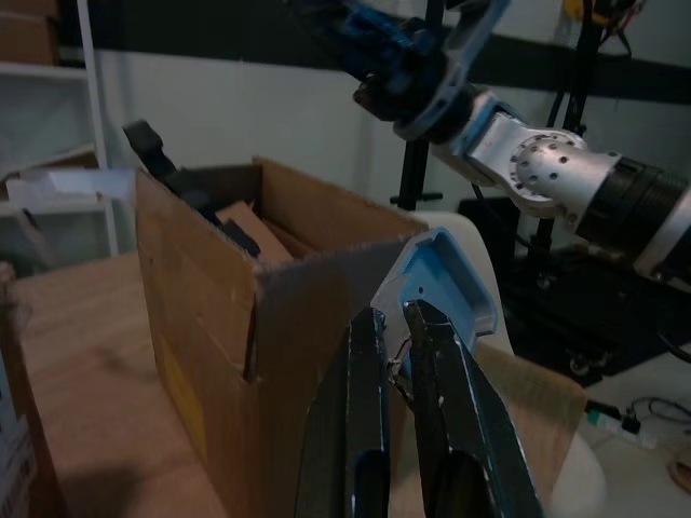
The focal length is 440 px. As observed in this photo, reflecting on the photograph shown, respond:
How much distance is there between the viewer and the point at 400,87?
28.8 cm

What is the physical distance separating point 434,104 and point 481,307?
0.545 ft

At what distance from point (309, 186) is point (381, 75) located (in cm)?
9.0

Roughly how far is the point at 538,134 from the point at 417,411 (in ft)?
0.92

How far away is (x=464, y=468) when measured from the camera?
63mm

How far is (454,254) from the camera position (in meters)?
0.18

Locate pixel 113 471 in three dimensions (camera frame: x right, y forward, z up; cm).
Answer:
(-16.4, 30.3, -14.8)

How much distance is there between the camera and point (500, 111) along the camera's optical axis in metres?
0.32

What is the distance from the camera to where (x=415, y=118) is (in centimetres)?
30.9

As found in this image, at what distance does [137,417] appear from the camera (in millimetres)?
356

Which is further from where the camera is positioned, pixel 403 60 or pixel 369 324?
pixel 403 60

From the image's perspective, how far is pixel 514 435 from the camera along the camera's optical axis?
0.227 ft

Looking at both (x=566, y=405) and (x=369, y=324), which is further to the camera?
(x=566, y=405)

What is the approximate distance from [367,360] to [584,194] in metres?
0.26

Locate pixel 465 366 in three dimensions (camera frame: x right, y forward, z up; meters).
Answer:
(0.021, 0.079, -0.020)

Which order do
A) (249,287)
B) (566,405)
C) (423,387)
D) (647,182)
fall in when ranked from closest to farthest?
(423,387)
(249,287)
(647,182)
(566,405)

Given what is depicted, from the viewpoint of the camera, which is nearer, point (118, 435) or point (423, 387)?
point (423, 387)

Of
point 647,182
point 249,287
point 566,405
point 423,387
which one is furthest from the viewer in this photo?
point 566,405

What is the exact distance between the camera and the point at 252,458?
0.739 feet

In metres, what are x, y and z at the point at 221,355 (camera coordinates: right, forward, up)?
(-0.066, 0.226, -0.051)

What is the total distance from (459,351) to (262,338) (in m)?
0.13

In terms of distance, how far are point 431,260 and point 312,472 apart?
0.11 metres

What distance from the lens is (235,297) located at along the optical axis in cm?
19.9
